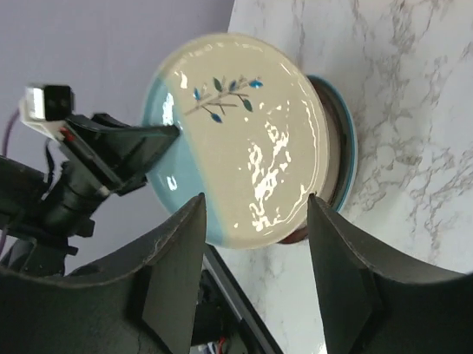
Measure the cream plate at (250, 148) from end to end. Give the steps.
Real span ≈ 20.3 cm
Edge pixels: (227, 34), (247, 247)
Span in pixels = √((247 - 227)² + (247 - 34)²) = 214 px
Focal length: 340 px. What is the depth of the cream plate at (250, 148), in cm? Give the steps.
Distance = focal length × real span / span in pixels = 340 × 20.3 / 214 = 32.3 cm
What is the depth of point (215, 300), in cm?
58.6
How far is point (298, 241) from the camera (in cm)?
39.3
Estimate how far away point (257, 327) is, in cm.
49.0
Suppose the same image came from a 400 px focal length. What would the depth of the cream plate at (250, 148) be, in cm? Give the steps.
Distance = focal length × real span / span in pixels = 400 × 20.3 / 214 = 37.9 cm
